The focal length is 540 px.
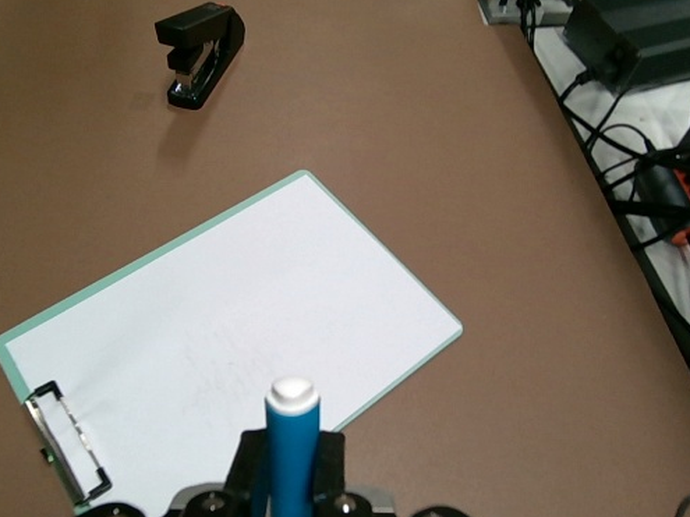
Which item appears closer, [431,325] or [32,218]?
[431,325]

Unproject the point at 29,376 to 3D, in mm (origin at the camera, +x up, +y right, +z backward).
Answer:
(-89, -238, -396)

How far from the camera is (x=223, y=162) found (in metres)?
0.532

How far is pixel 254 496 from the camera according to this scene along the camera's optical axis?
0.428 feet

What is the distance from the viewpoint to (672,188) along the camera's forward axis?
1.690ft

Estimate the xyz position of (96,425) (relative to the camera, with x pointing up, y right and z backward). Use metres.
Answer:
(-0.120, -0.178, -0.378)

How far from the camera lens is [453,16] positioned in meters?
0.695

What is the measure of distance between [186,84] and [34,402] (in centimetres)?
34.8

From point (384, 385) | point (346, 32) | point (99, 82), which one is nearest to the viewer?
point (384, 385)

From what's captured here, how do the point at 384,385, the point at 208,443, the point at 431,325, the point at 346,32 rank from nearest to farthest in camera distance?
1. the point at 208,443
2. the point at 384,385
3. the point at 431,325
4. the point at 346,32

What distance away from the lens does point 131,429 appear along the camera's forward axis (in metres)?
0.379

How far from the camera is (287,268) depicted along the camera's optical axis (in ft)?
1.525

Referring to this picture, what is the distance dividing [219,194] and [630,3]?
526 millimetres

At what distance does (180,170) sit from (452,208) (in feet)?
0.868

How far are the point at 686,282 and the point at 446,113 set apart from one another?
28.5cm

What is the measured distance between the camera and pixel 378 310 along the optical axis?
0.448 meters

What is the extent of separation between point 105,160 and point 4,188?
0.308 ft

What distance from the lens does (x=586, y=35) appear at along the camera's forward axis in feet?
2.131

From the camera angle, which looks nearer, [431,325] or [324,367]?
[324,367]

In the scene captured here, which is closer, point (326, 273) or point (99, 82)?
point (326, 273)

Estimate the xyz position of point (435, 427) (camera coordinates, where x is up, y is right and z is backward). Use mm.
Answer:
(-125, 67, -397)

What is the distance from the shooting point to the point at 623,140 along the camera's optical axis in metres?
0.591

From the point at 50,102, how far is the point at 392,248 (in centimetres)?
39.7
